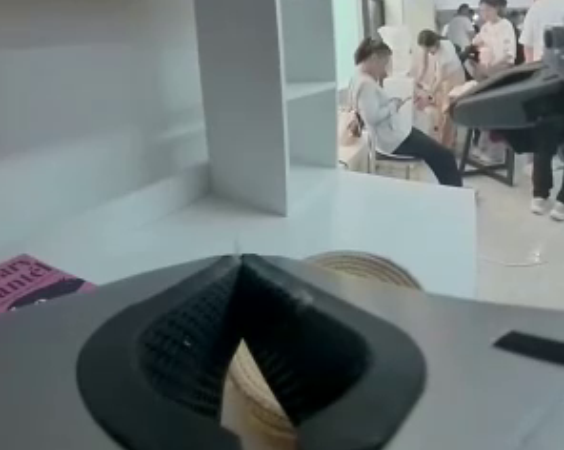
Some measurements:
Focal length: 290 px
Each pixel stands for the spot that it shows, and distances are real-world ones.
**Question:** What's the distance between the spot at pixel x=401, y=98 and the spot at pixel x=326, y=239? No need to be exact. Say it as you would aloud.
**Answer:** Six feet.

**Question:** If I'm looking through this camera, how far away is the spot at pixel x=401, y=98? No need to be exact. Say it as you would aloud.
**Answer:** Six feet.

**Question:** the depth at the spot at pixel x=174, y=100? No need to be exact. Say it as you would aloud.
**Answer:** Two feet.

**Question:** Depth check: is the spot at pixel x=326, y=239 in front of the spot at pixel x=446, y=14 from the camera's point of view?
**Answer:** Yes.

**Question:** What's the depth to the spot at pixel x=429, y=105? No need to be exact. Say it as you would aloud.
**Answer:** Nine feet.

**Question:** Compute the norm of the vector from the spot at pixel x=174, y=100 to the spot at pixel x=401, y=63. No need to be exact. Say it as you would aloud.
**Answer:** Eight feet.

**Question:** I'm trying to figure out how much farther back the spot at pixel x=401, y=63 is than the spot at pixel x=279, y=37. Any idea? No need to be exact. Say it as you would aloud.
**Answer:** Six feet.

